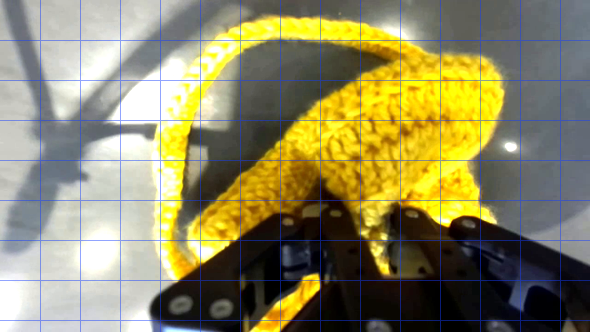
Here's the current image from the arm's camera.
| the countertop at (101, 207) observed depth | 15.8 centimeters |
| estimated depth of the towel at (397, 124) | 12.6 centimeters |
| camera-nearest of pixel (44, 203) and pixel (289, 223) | Pixel (289, 223) |
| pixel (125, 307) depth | 17.9 centimeters |
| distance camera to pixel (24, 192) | 14.7 centimeters |
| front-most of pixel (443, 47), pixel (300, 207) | Pixel (300, 207) |
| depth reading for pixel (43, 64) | 13.3 centimeters |
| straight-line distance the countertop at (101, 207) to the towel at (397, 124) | 13.7 centimeters |
